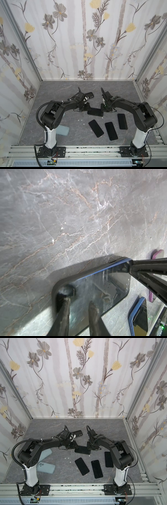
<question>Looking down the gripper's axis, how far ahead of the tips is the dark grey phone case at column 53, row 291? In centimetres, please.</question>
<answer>0.7 centimetres.</answer>
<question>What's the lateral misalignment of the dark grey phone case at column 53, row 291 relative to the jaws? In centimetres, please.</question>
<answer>Left 2.4 centimetres.</answer>
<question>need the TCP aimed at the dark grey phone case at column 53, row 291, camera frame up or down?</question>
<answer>Up.</answer>
